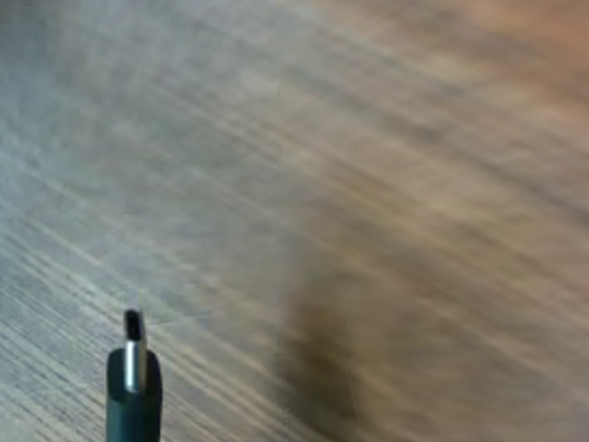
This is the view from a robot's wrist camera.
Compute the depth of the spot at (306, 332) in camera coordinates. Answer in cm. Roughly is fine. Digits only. 10
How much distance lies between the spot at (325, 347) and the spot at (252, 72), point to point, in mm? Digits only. 39
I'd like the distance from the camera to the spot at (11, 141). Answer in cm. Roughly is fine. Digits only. 11
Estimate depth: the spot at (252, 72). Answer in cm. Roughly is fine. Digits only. 9
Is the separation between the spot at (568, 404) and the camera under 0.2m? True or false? true
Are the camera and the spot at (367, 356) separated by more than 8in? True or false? false
